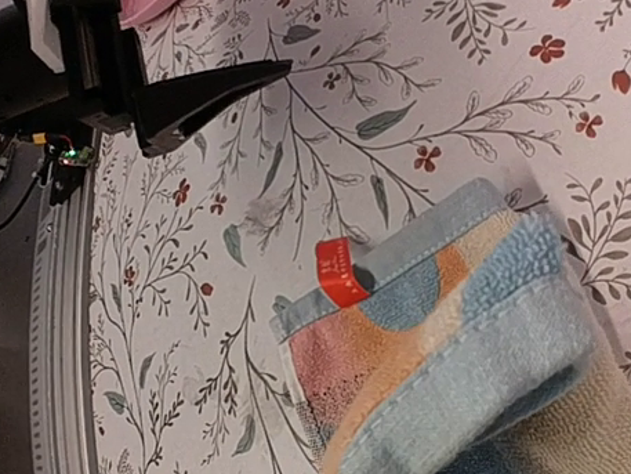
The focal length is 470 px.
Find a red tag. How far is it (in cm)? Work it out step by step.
Location: (341, 286)
Endpoints: (320, 280), (352, 268)
Span in the image = sqrt((352 - 320)**2 + (280 - 268)**2) = 34 px
True span ~ 1.5 cm
Distance = focal length * true span / span in the image = 470 * 1.5 / 34 = 20.7 cm
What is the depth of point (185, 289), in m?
0.283
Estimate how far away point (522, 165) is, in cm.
18.8
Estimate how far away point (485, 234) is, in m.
0.168
